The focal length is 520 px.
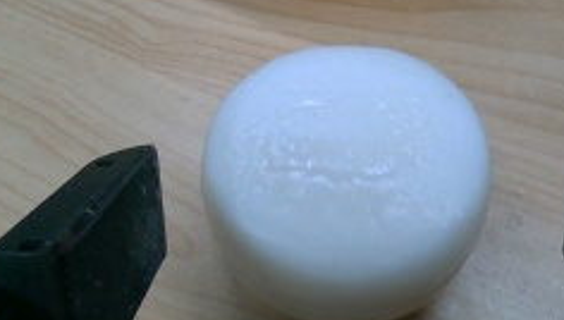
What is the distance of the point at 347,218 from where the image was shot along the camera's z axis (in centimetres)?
10.2

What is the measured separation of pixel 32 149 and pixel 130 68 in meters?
0.040

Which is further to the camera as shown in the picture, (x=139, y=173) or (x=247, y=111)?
(x=247, y=111)

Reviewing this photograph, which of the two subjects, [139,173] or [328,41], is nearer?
[139,173]

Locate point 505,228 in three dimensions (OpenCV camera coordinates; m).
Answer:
(0.060, 0.018, 0.135)

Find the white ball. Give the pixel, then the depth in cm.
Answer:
(350,182), 10.6 cm

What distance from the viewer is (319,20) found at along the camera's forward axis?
183 millimetres

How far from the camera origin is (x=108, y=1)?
0.197 meters

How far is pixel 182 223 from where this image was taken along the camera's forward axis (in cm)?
14.5

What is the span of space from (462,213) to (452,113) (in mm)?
24

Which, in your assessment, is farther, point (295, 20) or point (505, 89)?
point (295, 20)

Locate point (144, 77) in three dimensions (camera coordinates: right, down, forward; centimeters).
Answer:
(-4.5, -2.7, 17.5)

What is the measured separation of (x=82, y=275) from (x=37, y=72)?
132mm

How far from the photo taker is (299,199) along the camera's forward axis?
0.343 feet

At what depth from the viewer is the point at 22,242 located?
0.218 ft

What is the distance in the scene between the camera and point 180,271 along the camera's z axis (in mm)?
137

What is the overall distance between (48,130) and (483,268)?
13.4cm

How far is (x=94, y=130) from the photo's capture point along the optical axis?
0.165 m
